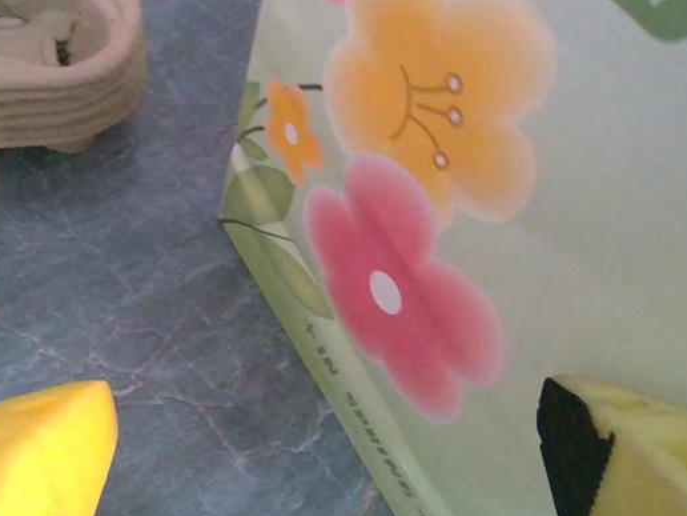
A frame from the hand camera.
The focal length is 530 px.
From the camera's point of view, which way should the gripper move to get away from the brown cup carrier at x=23, y=40, right or left? Answer: right
If you counted objects on each side of the photo's vertical midline, which side's count, left or right, would leave out the bag at x=487, y=196? Answer: left
Would a sideways shift to the camera's left take the gripper away from or toward the brown cup carrier at x=23, y=40? Answer: toward
